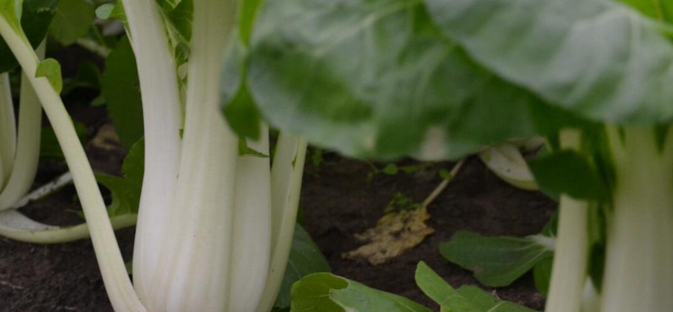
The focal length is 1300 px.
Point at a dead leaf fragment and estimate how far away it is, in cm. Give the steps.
Pixel: (392, 236)
Edges: (346, 258), (429, 216)
Span in the image = √((429 - 346)² + (258 - 216)²) = 93 px
Actual span ≈ 6.0 cm
Depth = focal length · actual span / span in the image = 1300 · 6.0 / 93 = 83.9 cm
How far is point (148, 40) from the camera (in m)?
0.68
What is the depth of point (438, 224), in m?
0.85
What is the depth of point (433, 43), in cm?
52.2
